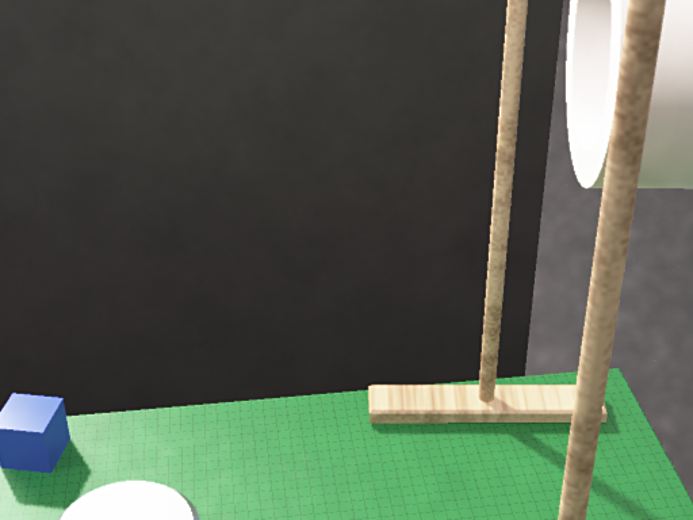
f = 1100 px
Checking: how far is the block at [31, 432] from my camera right now? Measure in m. Answer: 0.692
What's the distance from my viewpoint to the point at [150, 268]? Measure in m. Answer: 0.986
Need depth of the point at [602, 23] from the camera. Measure in m. Answer: 0.450
Could you work out the distance between the point at [567, 317] and the block at [31, 432]? Measure in m. Answer: 1.577
Who is nearer to the camera, the point at [177, 46] or the point at [567, 317]? Answer: point at [177, 46]
Given the point at [309, 439] and the point at [35, 377], return the one closer to the camera. Answer: point at [309, 439]
Any idea how far the point at [309, 439] is from the point at [35, 377]? Measure in m. Answer: 0.398
